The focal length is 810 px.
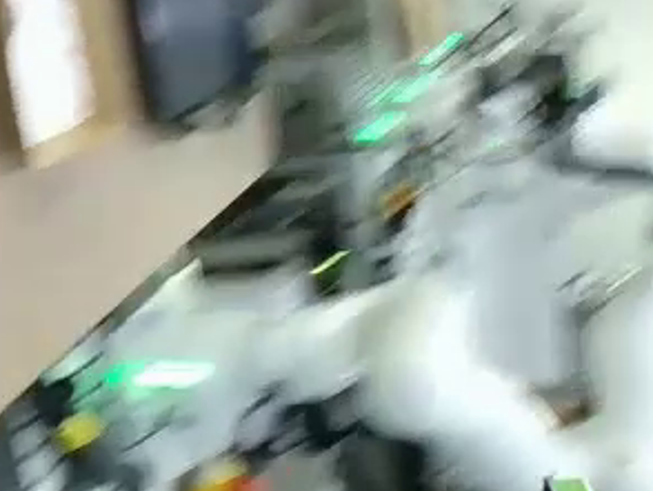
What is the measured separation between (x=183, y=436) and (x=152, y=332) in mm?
150

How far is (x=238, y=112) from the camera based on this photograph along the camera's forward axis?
92.9 centimetres

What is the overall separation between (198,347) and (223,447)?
0.202 meters

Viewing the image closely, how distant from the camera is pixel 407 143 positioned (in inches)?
113.52

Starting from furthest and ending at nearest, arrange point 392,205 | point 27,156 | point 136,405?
1. point 392,205
2. point 136,405
3. point 27,156

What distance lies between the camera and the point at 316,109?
2811 mm

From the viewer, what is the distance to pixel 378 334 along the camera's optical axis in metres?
0.954

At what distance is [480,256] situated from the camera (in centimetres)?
274.7

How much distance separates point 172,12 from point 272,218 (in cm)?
214.5

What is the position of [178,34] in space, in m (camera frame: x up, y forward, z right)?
(0.207, 0.765, -0.146)

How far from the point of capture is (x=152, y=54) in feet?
2.308

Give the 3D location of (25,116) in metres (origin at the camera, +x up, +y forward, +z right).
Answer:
(0.091, 0.541, -0.214)

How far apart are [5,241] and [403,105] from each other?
2.456 m

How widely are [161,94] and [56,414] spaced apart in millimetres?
335

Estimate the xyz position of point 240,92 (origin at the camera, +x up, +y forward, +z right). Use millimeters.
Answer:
(179, 929, -100)

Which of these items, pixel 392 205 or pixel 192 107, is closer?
pixel 192 107

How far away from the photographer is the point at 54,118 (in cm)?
58.9

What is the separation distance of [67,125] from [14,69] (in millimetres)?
83

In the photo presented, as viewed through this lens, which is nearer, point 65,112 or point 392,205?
point 65,112

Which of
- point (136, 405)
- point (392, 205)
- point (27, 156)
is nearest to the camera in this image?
point (27, 156)

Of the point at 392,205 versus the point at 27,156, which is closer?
the point at 27,156

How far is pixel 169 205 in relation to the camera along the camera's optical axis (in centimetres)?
80.3

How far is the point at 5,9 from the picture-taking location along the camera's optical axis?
51.5 cm
